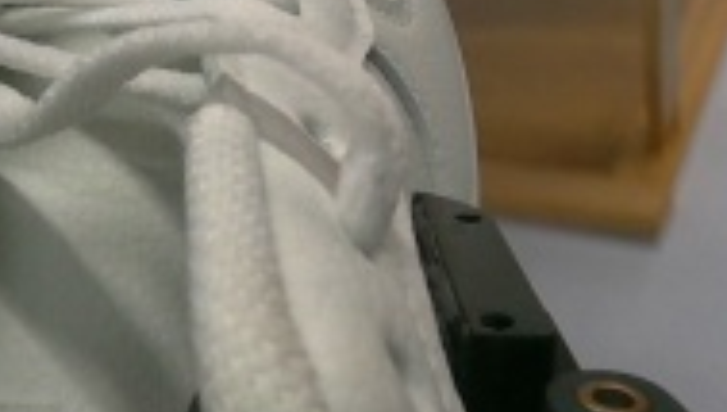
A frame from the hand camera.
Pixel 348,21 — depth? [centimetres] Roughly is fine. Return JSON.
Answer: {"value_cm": 13}
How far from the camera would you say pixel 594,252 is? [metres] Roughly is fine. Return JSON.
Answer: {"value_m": 0.29}
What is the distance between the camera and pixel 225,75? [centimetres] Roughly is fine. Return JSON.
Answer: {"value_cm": 10}
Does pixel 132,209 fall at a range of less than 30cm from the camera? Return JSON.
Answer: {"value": true}
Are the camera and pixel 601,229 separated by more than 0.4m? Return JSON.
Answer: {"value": false}
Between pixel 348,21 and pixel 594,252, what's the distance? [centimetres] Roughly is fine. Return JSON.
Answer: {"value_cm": 19}
